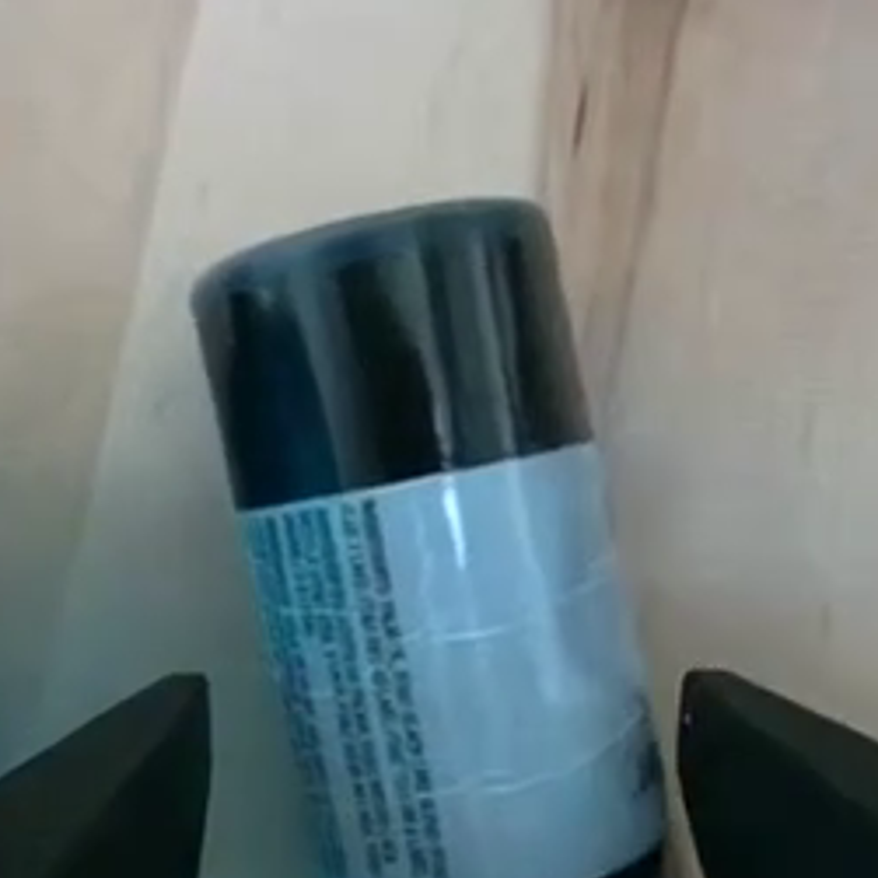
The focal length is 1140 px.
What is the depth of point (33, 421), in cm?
11.7
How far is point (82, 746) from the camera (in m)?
0.09
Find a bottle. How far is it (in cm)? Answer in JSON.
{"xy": [383, 323], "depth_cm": 8.6}
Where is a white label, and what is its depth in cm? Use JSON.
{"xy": [435, 578], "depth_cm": 8.7}
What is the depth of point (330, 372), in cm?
8.8
